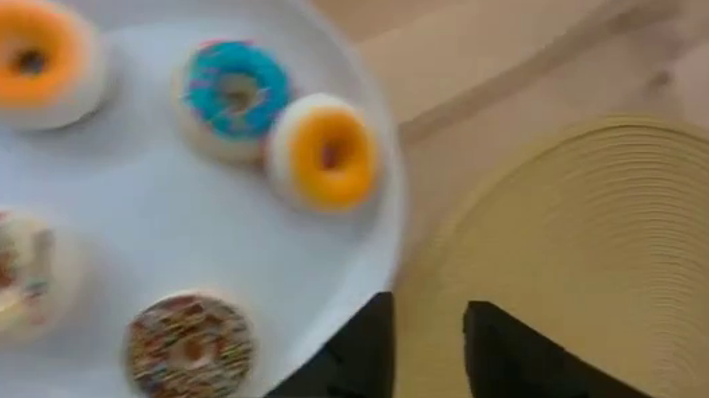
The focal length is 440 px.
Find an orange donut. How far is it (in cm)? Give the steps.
Position in the image: (324, 164)
Opposite edges: (273, 132), (377, 174)
Apparent size = sqrt((377 - 273)^2 + (174 - 132)^2) = 112 px
Real size: about 4.6 cm
Distance = focal length * real size / apparent size = 440 * 4.6 / 112 = 18.1 cm
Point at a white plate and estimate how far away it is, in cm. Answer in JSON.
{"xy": [180, 221], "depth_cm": 18.3}
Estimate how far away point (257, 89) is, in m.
0.179
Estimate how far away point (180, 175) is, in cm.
18.3
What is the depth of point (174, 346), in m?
0.165
